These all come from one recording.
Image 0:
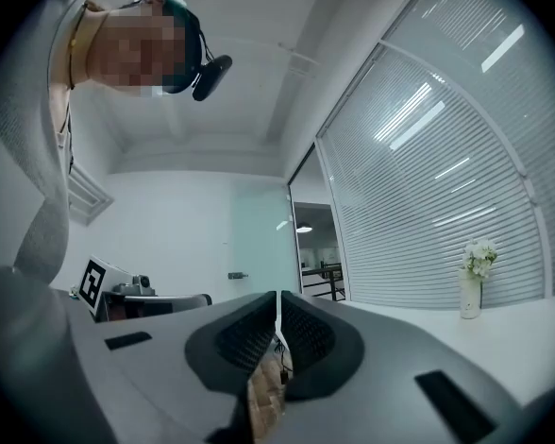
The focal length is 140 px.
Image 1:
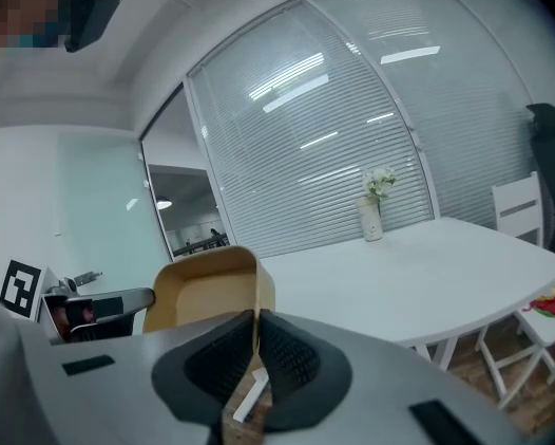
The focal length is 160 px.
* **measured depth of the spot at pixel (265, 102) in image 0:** 5.9 ft.
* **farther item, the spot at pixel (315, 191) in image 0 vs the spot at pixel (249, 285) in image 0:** The spot at pixel (315, 191) in image 0.
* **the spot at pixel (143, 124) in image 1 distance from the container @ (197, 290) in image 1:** 6.7 ft.
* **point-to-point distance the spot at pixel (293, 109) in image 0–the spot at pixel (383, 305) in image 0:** 8.9 ft.
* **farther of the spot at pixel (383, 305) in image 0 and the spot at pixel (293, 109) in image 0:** The spot at pixel (293, 109) in image 0.
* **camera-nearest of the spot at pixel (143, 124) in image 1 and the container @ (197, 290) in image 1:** The container @ (197, 290) in image 1.
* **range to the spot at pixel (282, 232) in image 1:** 2.9 ft.
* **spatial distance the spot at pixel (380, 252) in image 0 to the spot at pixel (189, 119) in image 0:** 10.1 ft.
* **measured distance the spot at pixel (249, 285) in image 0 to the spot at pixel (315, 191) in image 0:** 6.3 ft.
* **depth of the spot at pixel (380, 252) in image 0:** 2.4 ft.
